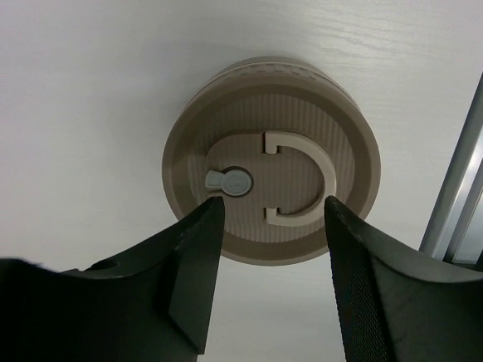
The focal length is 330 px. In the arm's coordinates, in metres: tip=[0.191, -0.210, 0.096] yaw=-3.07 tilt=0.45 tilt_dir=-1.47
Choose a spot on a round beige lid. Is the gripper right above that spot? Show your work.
Round beige lid: pixel (271, 138)
Where the gripper would land: (273, 181)
Offset right in the image ≈ -0.001 m
Offset up in the image ≈ 0.024 m
Image right, in the arm's axes = (cos(yaw), sin(yaw)) = (cos(-3.07), sin(-3.07)) = (-0.997, -0.072)
Image up, in the arm's axes = (-sin(yaw), cos(yaw)) = (0.072, -0.997)
Move = offset right * image right + offset up * image up = -0.001 * (-0.997, -0.072) + 0.024 * (0.072, -0.997) = (0.003, -0.024) m
Target = tip + move = (0.191, -0.210) + (0.003, -0.024) = (0.194, -0.234) m
Distance to move = sqrt(0.003^2 + (-0.024)^2) = 0.024 m
Lined up (within 0.02 m)? 0.024 >= 0.02, so no
